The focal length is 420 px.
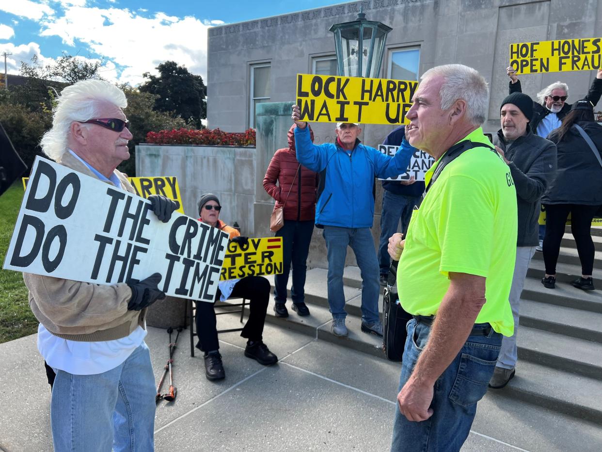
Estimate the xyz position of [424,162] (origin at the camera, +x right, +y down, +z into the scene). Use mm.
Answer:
(1473, -758, 5023)

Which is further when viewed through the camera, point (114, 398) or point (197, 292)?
point (197, 292)

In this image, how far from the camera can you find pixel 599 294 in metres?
4.36

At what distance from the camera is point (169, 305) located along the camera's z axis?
175 inches

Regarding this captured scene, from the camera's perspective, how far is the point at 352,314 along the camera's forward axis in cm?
471

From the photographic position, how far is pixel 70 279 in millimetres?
1658

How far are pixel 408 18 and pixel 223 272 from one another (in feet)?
28.0

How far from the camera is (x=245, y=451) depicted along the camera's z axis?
2691 mm

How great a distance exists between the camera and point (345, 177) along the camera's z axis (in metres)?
4.02

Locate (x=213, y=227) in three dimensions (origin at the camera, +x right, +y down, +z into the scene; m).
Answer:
(-0.51, 0.01, 2.47)

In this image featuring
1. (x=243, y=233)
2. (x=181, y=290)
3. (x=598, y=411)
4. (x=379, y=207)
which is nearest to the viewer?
(x=181, y=290)

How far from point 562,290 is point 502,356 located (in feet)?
5.76

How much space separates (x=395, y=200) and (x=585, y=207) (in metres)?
1.90

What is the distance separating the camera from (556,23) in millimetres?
8031

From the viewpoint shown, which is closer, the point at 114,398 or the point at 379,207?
the point at 114,398

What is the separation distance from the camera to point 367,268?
13.6 feet

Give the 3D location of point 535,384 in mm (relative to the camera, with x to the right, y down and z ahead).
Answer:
(1838, 1239, 3307)

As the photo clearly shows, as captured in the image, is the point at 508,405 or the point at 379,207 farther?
the point at 379,207

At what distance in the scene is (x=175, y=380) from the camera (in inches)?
139

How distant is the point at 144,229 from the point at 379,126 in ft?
14.4

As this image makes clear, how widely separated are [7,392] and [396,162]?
12.5ft

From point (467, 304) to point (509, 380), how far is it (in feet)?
8.25

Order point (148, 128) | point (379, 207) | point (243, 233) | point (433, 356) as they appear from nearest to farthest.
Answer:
point (433, 356) < point (379, 207) < point (243, 233) < point (148, 128)
